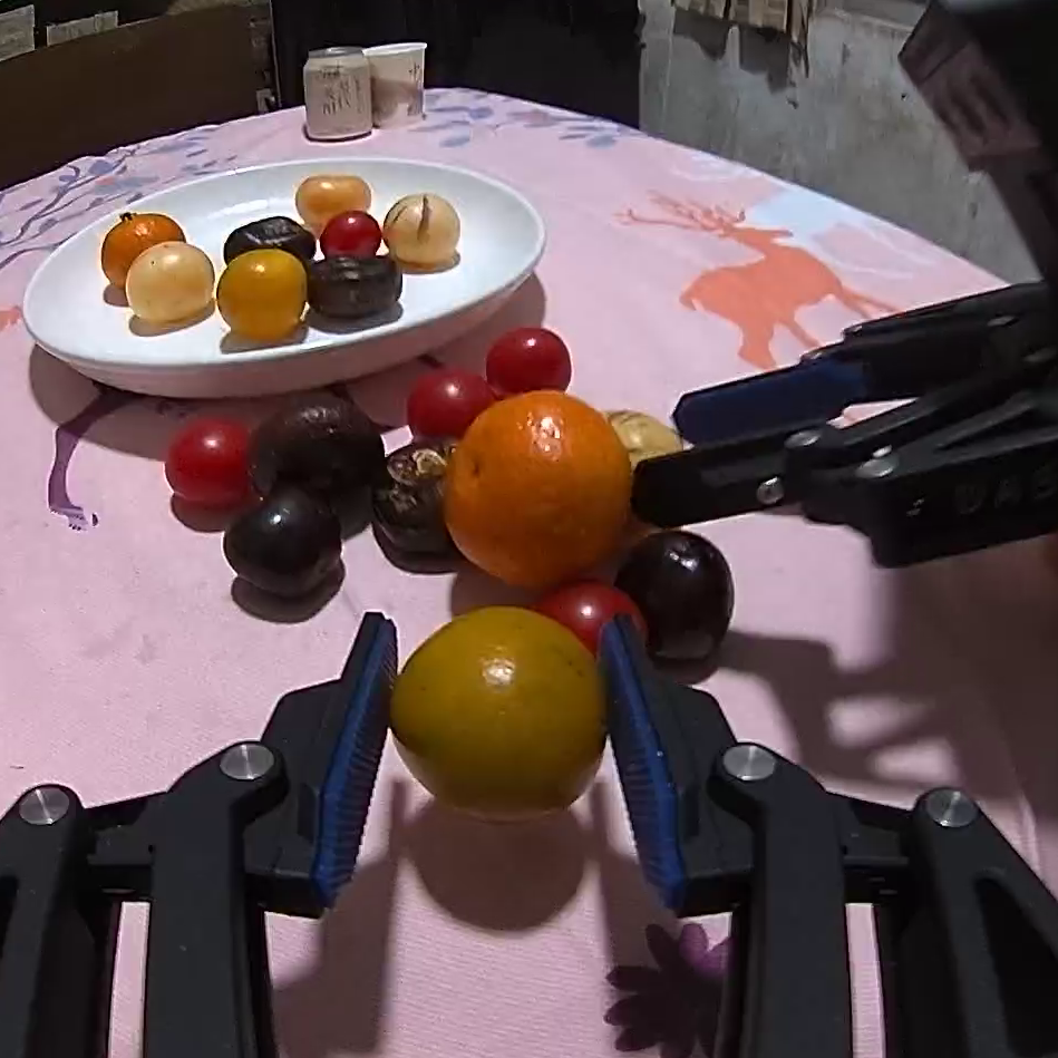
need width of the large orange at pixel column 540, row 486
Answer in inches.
1.7 inches
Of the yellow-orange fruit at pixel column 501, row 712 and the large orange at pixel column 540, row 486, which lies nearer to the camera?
the yellow-orange fruit
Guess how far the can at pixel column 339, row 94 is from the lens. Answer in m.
0.571 meters
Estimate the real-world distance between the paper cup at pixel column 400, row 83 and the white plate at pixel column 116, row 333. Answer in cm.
46.5 centimeters
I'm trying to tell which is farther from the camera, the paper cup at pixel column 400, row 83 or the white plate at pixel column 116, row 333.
the paper cup
